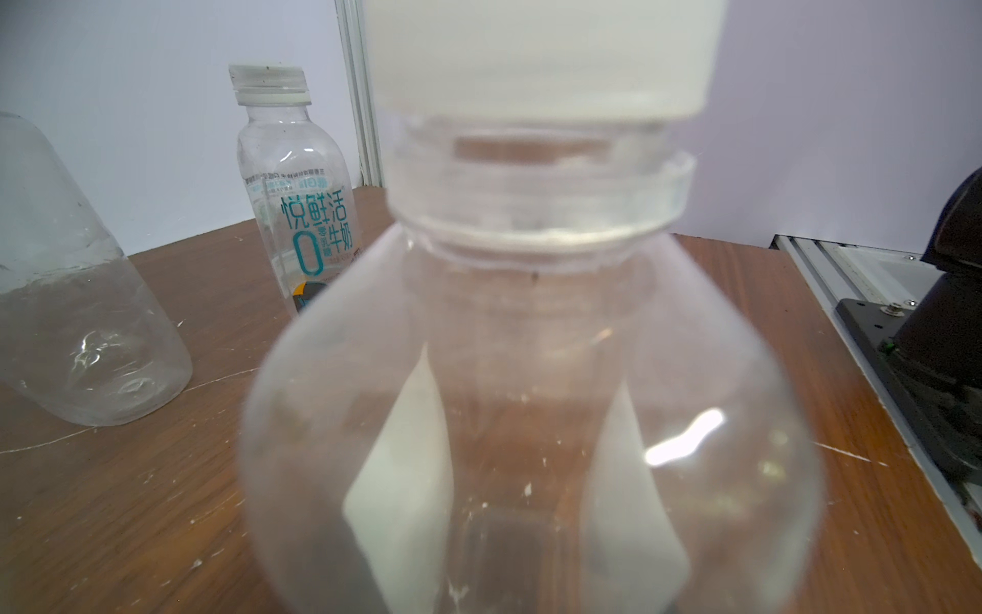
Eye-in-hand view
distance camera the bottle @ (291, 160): 21.2 cm.
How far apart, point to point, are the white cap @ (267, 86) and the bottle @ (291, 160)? 3.6 cm.
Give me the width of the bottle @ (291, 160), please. 6.3 cm.
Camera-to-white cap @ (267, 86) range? 19.4 cm.
